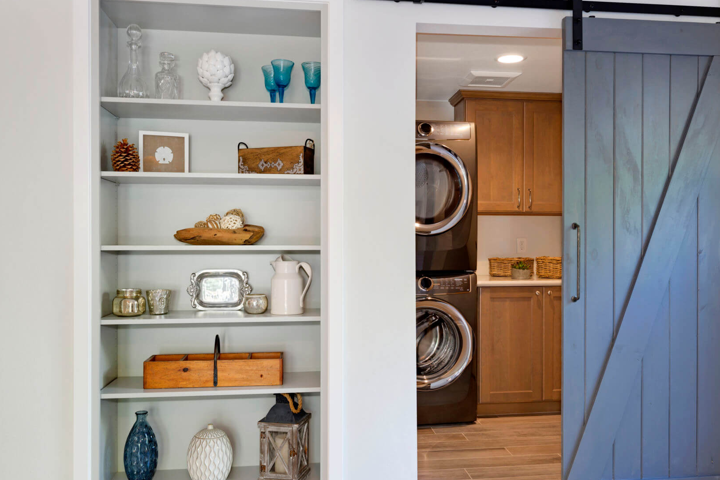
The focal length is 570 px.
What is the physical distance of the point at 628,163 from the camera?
239 cm

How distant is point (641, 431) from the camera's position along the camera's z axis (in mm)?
2387

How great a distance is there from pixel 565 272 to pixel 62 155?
6.85ft

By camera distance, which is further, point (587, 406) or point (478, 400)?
point (478, 400)

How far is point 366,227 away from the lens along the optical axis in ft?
7.71

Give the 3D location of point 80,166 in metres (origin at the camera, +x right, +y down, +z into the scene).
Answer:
(-1.07, -0.28, 2.23)

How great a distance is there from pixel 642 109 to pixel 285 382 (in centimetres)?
194

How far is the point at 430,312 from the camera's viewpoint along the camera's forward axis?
12.0ft

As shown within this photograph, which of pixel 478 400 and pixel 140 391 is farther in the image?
pixel 478 400

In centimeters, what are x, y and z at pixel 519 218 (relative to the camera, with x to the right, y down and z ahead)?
(131, -18, 457)

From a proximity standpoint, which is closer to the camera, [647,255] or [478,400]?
[647,255]

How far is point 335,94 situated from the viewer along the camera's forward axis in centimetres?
230

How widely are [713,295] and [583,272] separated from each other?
62 cm

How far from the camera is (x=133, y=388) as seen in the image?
2.38m

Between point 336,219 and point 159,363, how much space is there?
928 mm

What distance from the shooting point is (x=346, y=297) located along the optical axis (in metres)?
2.34

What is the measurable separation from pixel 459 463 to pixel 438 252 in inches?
51.1

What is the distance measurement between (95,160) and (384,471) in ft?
5.62

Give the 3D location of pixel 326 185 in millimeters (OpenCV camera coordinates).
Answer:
(-134, -224, 2320)

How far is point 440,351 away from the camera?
12.3 ft

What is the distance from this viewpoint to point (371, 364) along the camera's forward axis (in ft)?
7.72
